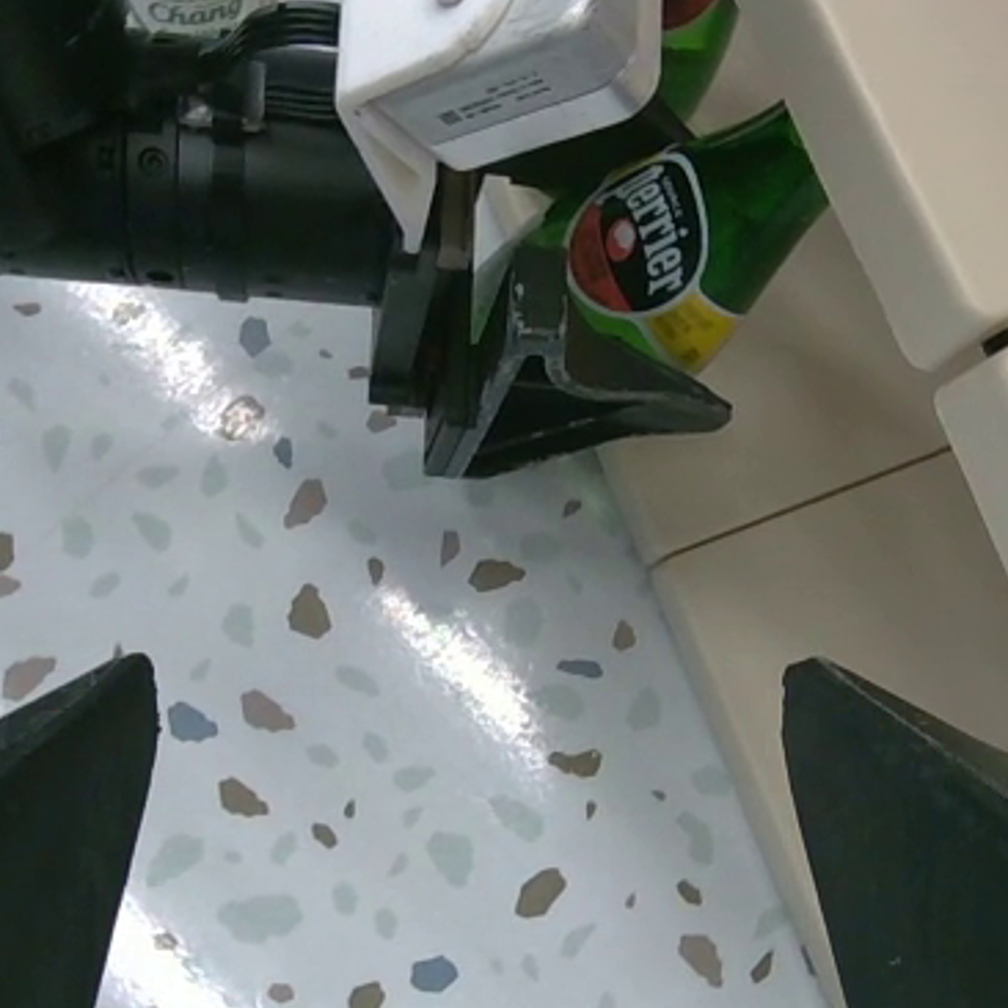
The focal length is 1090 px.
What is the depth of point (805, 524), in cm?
38.8
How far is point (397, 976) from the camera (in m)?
0.372
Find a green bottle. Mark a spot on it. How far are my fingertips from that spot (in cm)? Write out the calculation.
Where the fingertips would meet: pixel (466, 684), depth ≈ 14.9 cm
Green bottle: pixel (689, 232), depth ≈ 26.1 cm
Ahead = object depth - fingertip depth = 26.1 - 14.9 = 11.2 cm
Right of the fingertips ≈ 5.3 cm
Down from the fingertips ≈ -9.5 cm
Total distance = √(ahead² + right² + down²) = √(11.2² + 5.3² + (-9.5)²) = 15.6 cm
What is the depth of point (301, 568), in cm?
39.6
